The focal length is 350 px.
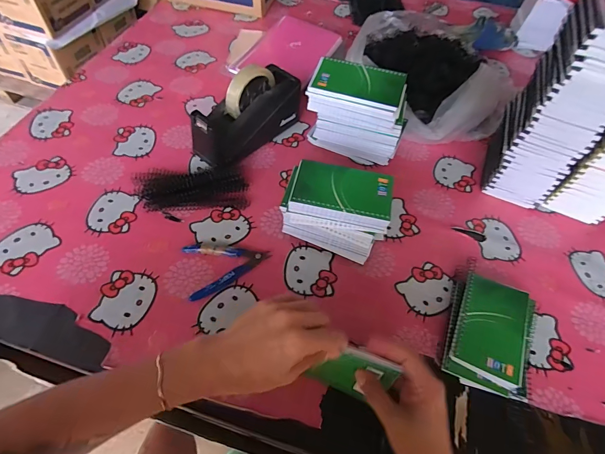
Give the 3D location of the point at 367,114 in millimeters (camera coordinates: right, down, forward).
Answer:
(97, -168, 527)

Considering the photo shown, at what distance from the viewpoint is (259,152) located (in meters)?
0.641

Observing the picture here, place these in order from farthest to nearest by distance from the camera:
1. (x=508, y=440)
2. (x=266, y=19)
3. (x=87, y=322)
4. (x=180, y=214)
(x=266, y=19)
(x=180, y=214)
(x=87, y=322)
(x=508, y=440)

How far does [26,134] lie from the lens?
639mm

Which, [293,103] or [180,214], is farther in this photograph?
[293,103]

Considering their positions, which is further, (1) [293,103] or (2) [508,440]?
(1) [293,103]

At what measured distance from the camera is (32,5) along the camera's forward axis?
1622 mm

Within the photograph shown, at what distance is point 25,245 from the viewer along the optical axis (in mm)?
509

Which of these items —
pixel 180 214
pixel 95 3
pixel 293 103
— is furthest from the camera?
pixel 95 3

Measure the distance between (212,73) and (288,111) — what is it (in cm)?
25.7

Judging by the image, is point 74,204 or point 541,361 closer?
point 541,361

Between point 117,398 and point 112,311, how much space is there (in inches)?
7.01

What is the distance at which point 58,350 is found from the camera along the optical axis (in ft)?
1.415

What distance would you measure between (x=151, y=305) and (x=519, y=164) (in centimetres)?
58.3

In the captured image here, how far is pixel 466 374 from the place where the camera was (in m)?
0.433

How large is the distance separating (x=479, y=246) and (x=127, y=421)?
0.518 meters

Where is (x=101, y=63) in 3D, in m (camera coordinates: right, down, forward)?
(-0.442, -0.360, 0.777)

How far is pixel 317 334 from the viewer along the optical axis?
0.339 meters

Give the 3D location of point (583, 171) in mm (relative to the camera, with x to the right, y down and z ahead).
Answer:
(427, -84, 535)

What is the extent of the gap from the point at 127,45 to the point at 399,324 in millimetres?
849

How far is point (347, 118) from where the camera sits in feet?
1.783

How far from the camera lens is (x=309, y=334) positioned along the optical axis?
334 millimetres

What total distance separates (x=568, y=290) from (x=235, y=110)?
0.580m
